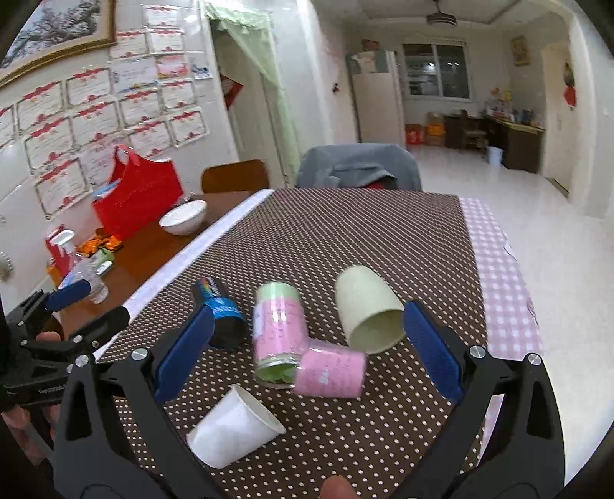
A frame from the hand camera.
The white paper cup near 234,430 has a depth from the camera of 15.3 cm.
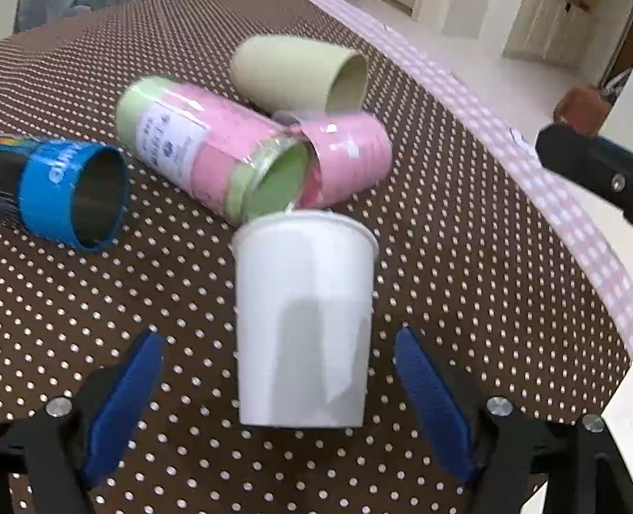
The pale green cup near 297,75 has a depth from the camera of 25.0 cm.
